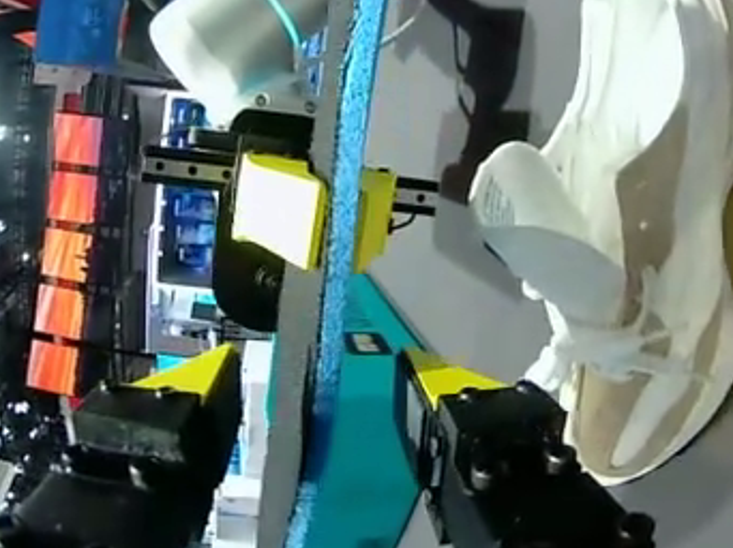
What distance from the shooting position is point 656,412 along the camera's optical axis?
17.8 cm

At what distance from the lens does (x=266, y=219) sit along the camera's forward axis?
12.4 centimetres

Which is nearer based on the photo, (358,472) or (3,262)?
(358,472)

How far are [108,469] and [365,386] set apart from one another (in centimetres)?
38.8

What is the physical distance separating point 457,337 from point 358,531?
0.285m

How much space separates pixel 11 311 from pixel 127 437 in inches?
287.68

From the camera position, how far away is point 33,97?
467.1cm

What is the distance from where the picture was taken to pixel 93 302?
568.0 centimetres

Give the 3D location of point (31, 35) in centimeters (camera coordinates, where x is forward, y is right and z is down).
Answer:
(400.1, -430.3, -283.1)

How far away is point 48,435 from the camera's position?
5.570m

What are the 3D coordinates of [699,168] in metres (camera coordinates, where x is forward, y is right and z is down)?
(0.137, 0.129, -0.033)

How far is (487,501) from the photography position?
6.8cm

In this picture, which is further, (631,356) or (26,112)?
(26,112)

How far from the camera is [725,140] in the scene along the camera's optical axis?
0.143 m

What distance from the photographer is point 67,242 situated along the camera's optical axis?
5369 mm

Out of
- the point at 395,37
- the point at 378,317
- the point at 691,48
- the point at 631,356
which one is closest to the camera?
the point at 691,48

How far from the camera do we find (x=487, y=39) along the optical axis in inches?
16.65

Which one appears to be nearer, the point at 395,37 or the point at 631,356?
the point at 631,356

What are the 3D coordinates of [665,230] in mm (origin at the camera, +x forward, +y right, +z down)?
(144, 113, -11)

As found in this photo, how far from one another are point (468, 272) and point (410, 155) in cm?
23.1

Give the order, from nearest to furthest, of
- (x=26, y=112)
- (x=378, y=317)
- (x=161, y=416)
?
(x=161, y=416)
(x=378, y=317)
(x=26, y=112)

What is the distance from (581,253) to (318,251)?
0.089 m

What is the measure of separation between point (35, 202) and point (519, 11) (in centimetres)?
669.8
